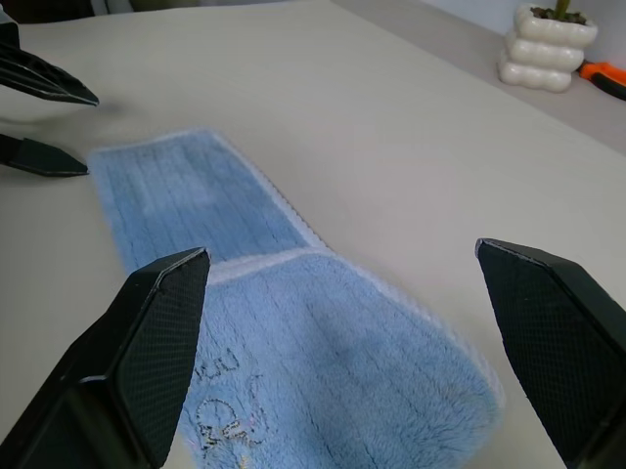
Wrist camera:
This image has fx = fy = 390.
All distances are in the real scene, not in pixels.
(1) How distant is the point at [135, 219] from the point at [308, 420]? No need to be exact.
Solution: Somewhere around 183 millimeters.
(2) Estimate how far from the lens the point at [223, 167] is. No need to be exact.
Solution: It's about 316 millimeters away.
(3) Which is further into the scene, the point at [135, 219] or the point at [308, 420]?
Solution: My answer is the point at [135, 219].
(4) I'm checking: the point at [241, 206] further than 150 millimeters from the camera? (Y/N)
Solution: Y
(5) How distant is the point at [241, 206] from the point at [193, 203]? No need to be exact.
Solution: About 35 millimeters, straight-line.
(6) How far into the scene is the point at [244, 383], counting from the camera? No need to be exact.
Solution: Maybe 181 millimeters.
